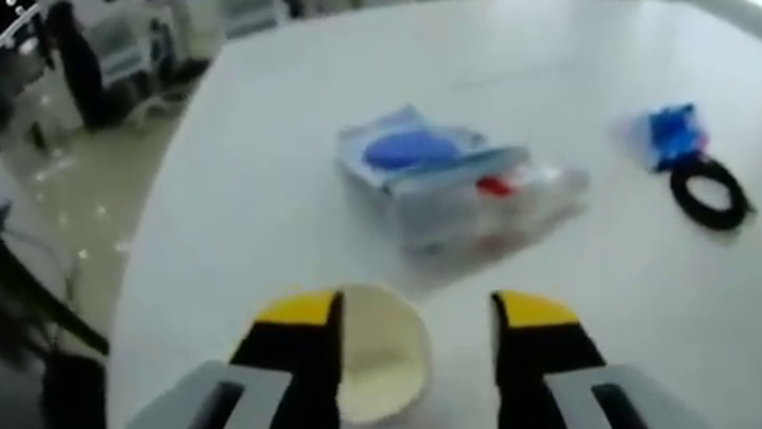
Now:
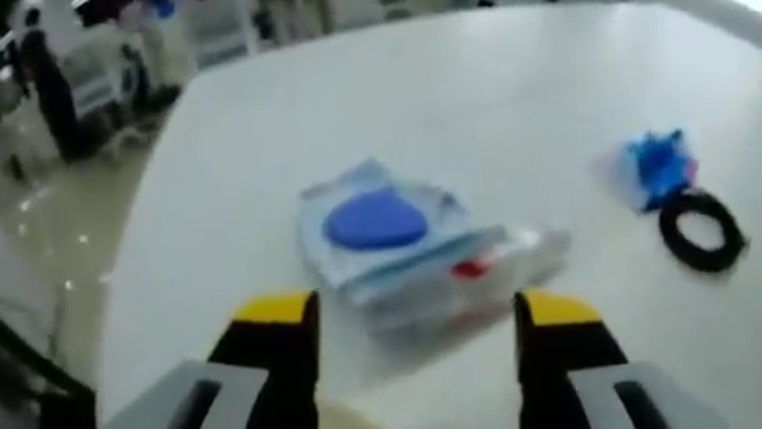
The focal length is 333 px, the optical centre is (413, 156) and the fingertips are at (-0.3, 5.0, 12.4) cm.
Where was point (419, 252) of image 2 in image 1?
[454, 159]
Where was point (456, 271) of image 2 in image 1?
[483, 186]
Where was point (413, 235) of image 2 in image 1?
[447, 158]
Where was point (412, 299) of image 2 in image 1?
[442, 213]
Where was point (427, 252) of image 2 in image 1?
[462, 160]
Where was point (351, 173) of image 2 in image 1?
[388, 117]
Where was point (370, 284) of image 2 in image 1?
[406, 188]
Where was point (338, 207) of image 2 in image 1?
[376, 140]
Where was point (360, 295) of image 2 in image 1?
[397, 198]
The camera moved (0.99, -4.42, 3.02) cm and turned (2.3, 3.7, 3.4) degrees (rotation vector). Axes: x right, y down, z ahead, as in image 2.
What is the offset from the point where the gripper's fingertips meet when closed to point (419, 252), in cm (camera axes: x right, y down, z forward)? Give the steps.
In image 1: (454, 159)
Lens distortion: small
Without the rotation = (454, 159) rotated by (-2.3, -3.7, -3.4) degrees = (433, 171)
Disparity in y = 171 − 252 = -81 px
Pixels from centre = 171 − 156 = 15 px
Depth = (focal length × move down − pixels from centre × move ahead) ÷ disparity = (333 × (-4.42) − 15 × 3.02) ÷ (-81) = (-1471.86 − 45.3) ÷ (-81) = -1517.16 ÷ (-81) = 18.7 cm
Right of the camera = (x − centre x) × depth ÷ focal length = (419 − 413) × 18.7 ÷ 333 = 0.3 cm
Down from the camera = (y − centre y) × depth ÷ focal length = (252 − 156) × 18.7 ÷ 333 = 5.4 cm
From the fingertips = (right, down, depth) − fingertips = (0.3, 5.4, 18.7) − (-0.3, 5.0, 12.4) = (0.6, 0.4, 6.3) cm
If I closed now, would that point be between the fingertips? no
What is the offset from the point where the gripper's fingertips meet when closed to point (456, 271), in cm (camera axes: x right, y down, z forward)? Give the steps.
In image 1: (483, 186)
Lens distortion: small
Without the rotation = (483, 186) rotated by (-2.3, -3.7, -3.4) degrees = (463, 196)
Disparity in y = 196 − 271 = -75 px
Pixels from centre = 196 − 156 = 40 px
Depth = (focal length × move down − pixels from centre × move ahead) ÷ disparity = (333 × (-4.42) − 40 × 3.02) ÷ (-75) = (-1471.86 − 120.8) ÷ (-75) = -1592.66 ÷ (-75) = 21.2 cm
Right of the camera ≈ 2.8 cm
Down from the camera ≈ 7.6 cm
From the fingertips = (right, down, depth) − fingertips = (2.8, 7.6, 21.2) − (-0.3, 5.0, 12.4) = (3.1, 2.6, 8.8) cm
If I closed now, would that point be between the fingertips? no
